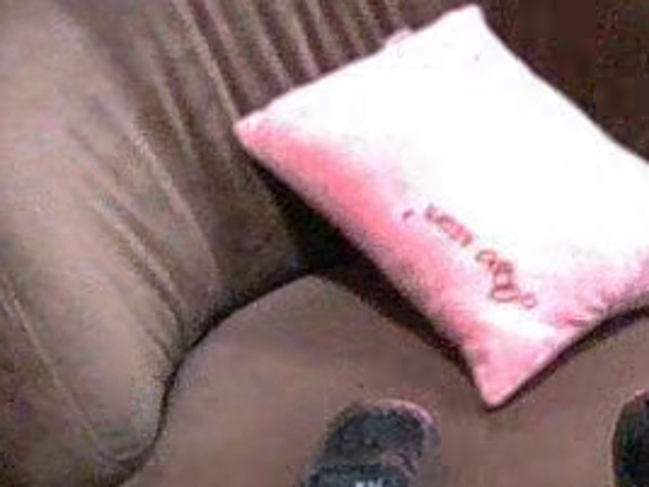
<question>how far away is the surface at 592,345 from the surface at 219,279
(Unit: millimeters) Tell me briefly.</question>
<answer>Roughly 364 millimeters.</answer>
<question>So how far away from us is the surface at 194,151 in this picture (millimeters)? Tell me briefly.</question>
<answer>Maybe 932 millimeters.</answer>
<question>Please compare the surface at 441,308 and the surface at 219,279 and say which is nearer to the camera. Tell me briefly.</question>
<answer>That's the surface at 441,308.</answer>
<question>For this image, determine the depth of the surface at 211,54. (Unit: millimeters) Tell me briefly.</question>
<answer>The depth is 952 millimeters.</answer>
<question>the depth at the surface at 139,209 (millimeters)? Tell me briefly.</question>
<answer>The camera is 876 millimeters from the surface at 139,209.</answer>
